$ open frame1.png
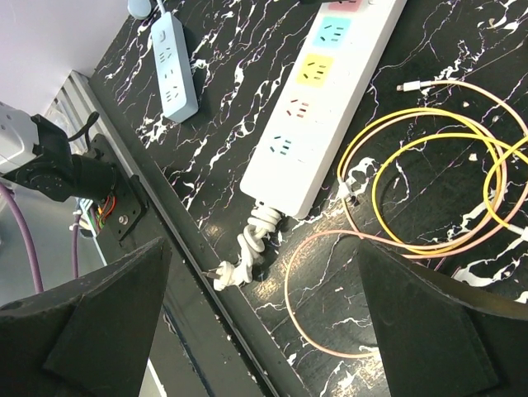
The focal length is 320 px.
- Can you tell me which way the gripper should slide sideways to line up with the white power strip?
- right
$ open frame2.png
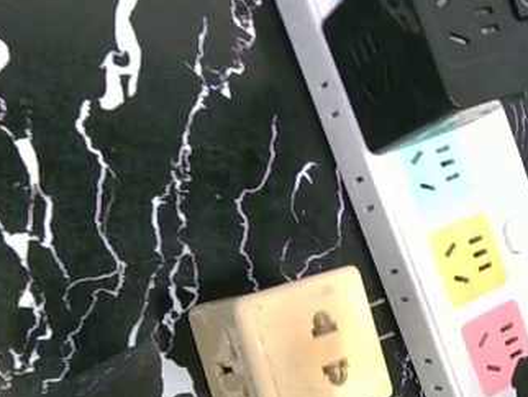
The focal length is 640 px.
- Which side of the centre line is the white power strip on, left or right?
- right
